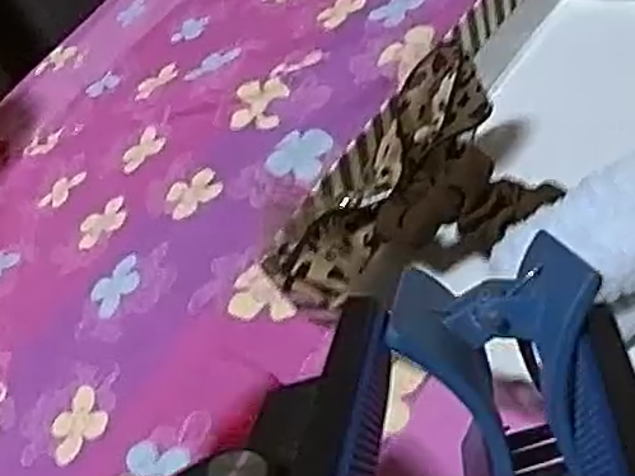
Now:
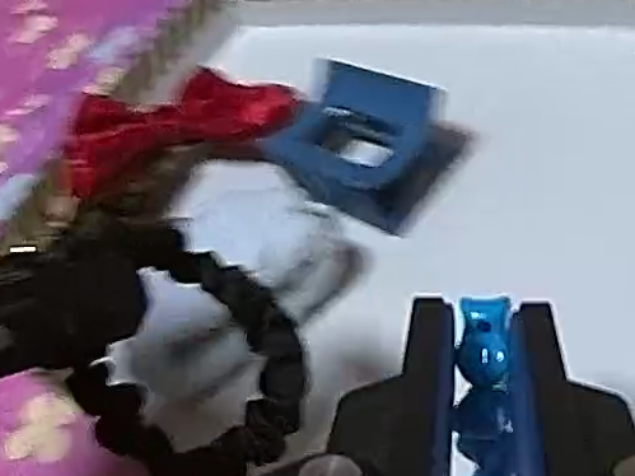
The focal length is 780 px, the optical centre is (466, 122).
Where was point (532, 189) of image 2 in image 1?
out of view
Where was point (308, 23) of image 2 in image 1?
out of view
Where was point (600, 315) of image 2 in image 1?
out of view
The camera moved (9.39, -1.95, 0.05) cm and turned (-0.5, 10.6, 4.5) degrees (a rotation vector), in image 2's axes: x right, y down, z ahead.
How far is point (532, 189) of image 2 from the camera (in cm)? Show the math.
In image 1: out of view, so can't triangulate
Depth by eye ~ 27.4 cm
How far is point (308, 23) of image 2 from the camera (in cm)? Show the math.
In image 1: out of view, so can't triangulate
Depth by eye ~ 39.7 cm
